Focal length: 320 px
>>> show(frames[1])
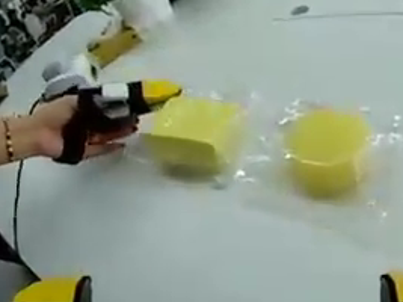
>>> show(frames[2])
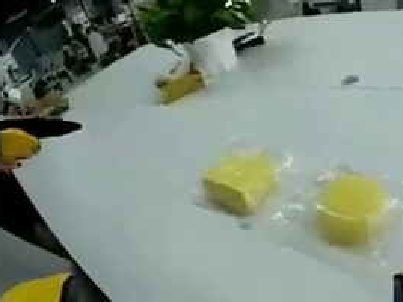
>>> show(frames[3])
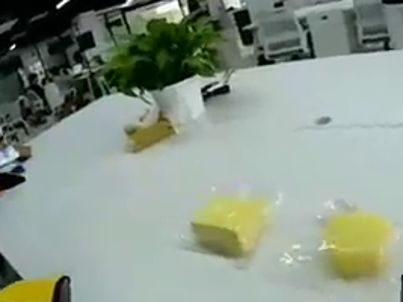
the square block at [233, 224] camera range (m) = 0.400
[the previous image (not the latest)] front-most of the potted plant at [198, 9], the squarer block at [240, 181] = squarer block
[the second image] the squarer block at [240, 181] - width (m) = 0.095
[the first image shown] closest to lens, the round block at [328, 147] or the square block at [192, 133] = round block
